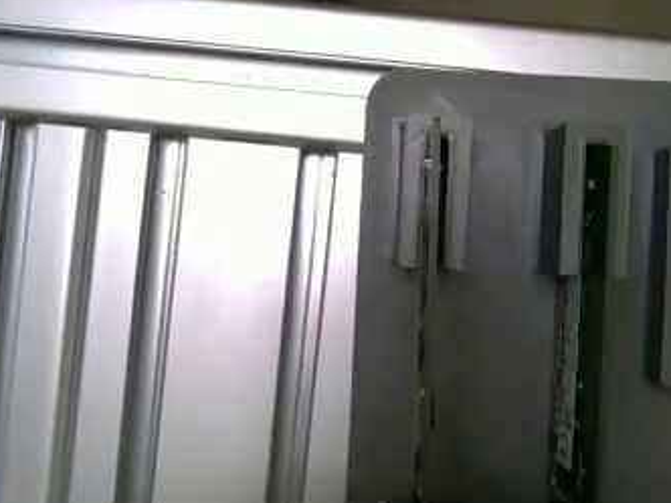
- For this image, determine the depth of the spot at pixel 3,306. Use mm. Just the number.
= 215
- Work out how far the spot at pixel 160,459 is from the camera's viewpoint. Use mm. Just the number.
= 213
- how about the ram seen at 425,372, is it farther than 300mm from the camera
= no
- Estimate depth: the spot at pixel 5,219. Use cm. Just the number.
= 21.4
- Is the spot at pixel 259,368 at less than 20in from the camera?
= yes
